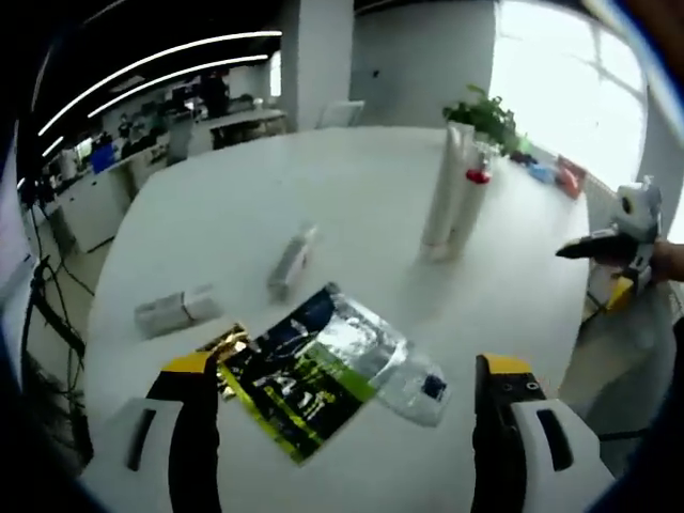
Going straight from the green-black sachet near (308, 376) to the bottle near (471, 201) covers 27.6 cm.
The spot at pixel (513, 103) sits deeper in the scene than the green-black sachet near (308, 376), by 124.2 cm.
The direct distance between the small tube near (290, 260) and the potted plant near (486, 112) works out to 98.5 cm.
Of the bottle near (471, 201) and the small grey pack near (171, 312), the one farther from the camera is the bottle.
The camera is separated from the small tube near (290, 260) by 25.8 cm.
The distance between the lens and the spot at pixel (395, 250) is 32.2 cm.
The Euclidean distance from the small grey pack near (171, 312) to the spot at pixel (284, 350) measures 14.0 cm.
